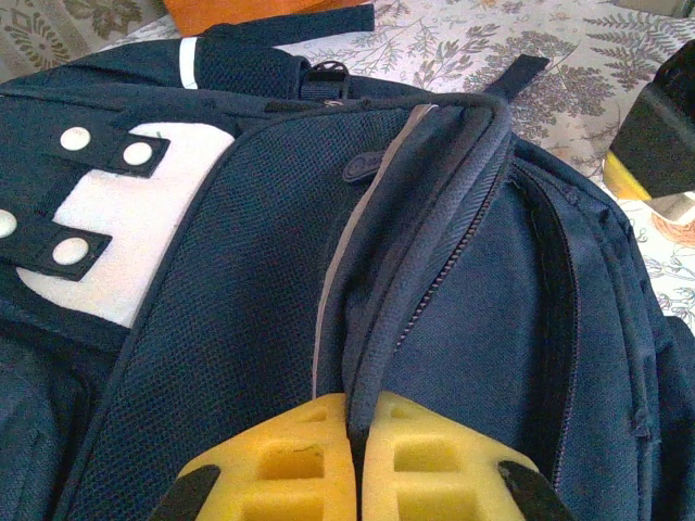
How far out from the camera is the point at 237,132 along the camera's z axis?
0.21m

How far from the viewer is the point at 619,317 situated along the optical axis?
0.17m

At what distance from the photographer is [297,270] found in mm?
177

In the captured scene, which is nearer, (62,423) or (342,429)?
(342,429)

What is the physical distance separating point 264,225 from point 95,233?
0.07 m

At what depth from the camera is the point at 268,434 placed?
7.3 cm

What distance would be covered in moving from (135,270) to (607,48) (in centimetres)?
39.8

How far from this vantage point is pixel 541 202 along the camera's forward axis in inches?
7.13

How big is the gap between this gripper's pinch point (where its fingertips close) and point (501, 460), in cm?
3.7

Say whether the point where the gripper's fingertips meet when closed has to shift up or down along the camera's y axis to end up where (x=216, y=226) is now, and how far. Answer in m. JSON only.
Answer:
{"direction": "up", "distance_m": 0.049}

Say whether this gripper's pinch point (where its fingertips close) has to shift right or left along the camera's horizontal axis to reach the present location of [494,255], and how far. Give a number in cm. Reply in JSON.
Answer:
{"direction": "right", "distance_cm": 5.7}

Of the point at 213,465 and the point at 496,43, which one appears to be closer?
the point at 213,465

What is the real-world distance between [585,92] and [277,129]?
10.33 inches

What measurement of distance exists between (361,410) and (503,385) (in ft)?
0.33

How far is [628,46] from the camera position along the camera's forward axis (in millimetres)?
351

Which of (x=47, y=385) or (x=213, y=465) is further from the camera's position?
(x=47, y=385)

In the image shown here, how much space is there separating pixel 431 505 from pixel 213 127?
0.20m

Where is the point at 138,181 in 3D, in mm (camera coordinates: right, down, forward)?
(-99, -37, 196)

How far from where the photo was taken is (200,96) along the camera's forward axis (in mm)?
225

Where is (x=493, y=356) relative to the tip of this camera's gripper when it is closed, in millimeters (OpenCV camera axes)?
(53, 2, 68)

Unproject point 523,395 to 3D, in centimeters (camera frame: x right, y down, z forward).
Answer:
(6.5, 5.0, 15.7)

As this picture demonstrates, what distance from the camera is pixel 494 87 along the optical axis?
324mm

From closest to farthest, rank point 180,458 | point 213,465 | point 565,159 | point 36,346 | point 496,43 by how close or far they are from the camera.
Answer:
1. point 213,465
2. point 180,458
3. point 36,346
4. point 565,159
5. point 496,43

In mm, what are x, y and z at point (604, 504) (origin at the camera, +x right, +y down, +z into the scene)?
(82, 79, 136)

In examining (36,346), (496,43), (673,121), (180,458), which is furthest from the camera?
(496,43)

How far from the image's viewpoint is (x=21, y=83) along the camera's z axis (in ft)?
0.75

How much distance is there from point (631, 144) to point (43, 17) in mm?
463
